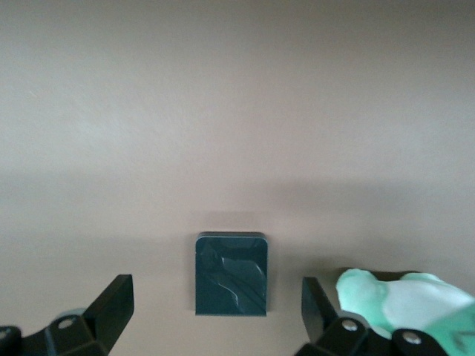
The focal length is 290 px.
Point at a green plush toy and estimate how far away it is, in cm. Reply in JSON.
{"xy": [404, 300], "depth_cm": 22.9}
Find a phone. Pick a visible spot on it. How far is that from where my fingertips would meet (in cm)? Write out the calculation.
Where the fingertips would meet: at (220, 283), depth ≈ 16.4 cm
Phone: at (231, 274), depth ≈ 29.1 cm
Forward = object depth - fingertip depth = 29.1 - 16.4 = 12.7 cm
Right of the fingertips ≈ 0.2 cm
Down from the fingertips ≈ 3.7 cm
Distance = √(forward² + right² + down²) = √(12.7² + 0.2² + 3.7²) = 13.2 cm
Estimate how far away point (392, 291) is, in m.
0.246
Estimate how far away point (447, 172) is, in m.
0.292
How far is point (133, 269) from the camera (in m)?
0.303
